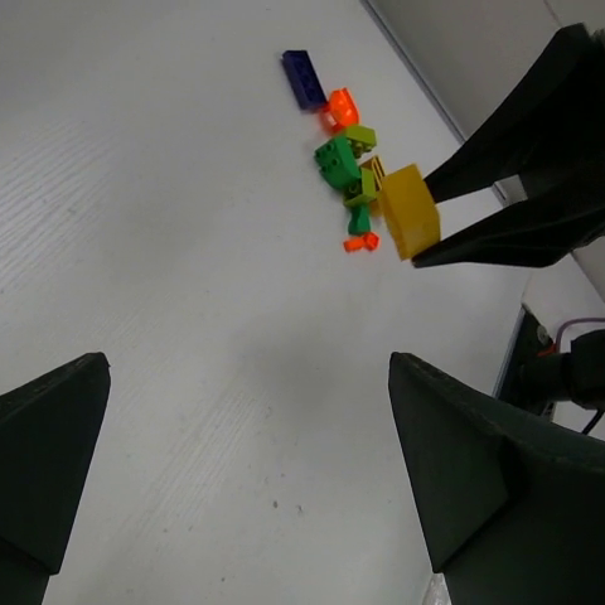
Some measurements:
Does a 4 centimetres opening suffice to grasp the yellow lego near (405, 198) across its width?
=> yes
Need the yellow lego near (405, 198)'s length. Roughly is fine. Say it as you would aloud.
=> four centimetres
Depth of the yellow lego near (405, 198) from the viewer? Roughly is fine. Say it as you would aloud.
=> twenty-five centimetres
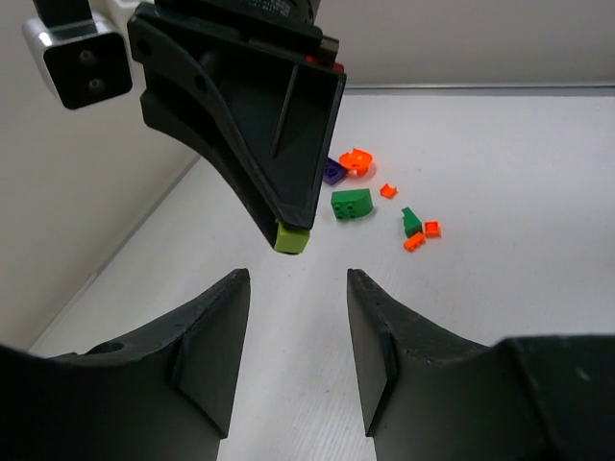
Does a 10 centimetres opening suffice to grasp the green brick near (349, 204) across its width?
=> yes
Depth of the small lime-green plastic brick near (291, 240) from the viewer? Roughly is fine. Say it as you would aloud.
=> sixteen centimetres
